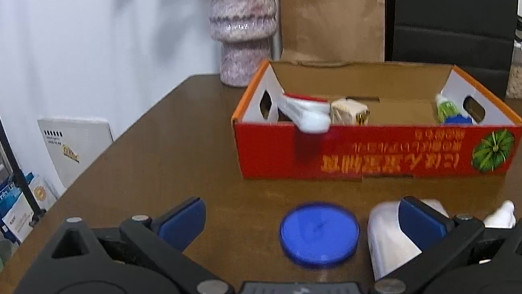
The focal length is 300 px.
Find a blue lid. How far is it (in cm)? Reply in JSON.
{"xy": [319, 233], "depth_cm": 24.3}
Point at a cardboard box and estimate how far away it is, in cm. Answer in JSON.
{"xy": [402, 141], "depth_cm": 30.0}
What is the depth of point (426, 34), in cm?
50.8
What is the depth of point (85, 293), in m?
0.05
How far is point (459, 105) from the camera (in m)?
0.45
